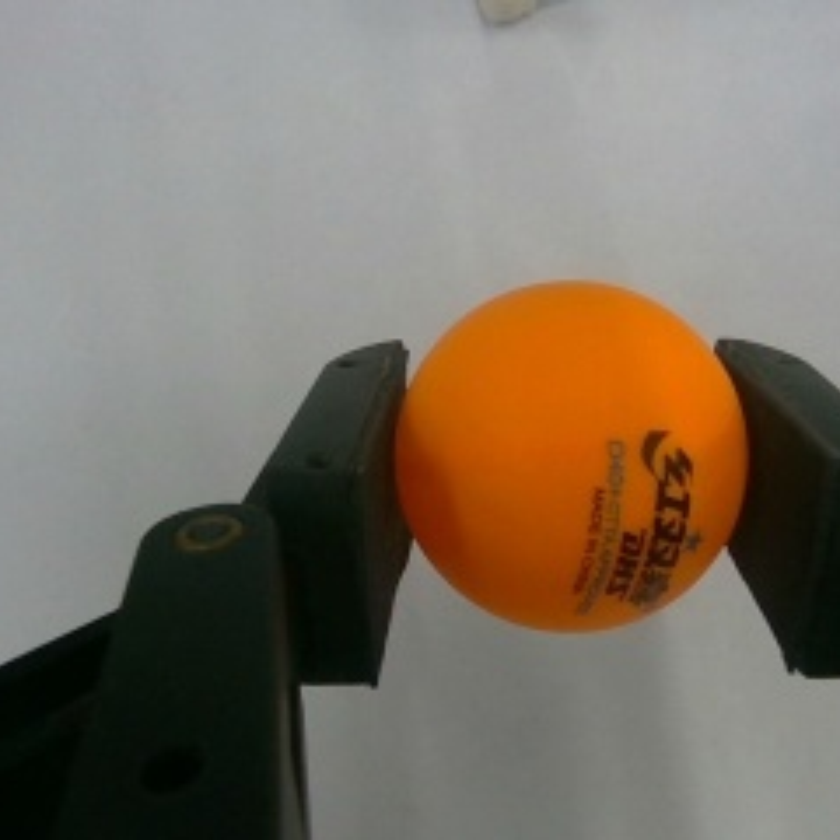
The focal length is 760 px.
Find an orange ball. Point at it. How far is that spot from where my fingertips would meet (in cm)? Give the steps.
Where the fingertips would meet: at (566, 464), depth: about 11.2 cm
Orange ball: at (572, 456), depth: about 8.4 cm
Ahead = object depth - fingertip depth = 8.4 - 11.2 = -2.8 cm
Right of the fingertips: about -0.2 cm
Down from the fingertips: about -0.2 cm
Distance = sqrt(ahead^2 + right^2 + down^2) = sqrt((-2.8)^2 + (-0.2)^2 + (-0.2)^2) = 2.8 cm
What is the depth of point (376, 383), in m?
0.097
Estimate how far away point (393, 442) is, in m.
0.094
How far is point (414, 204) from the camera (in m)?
0.169
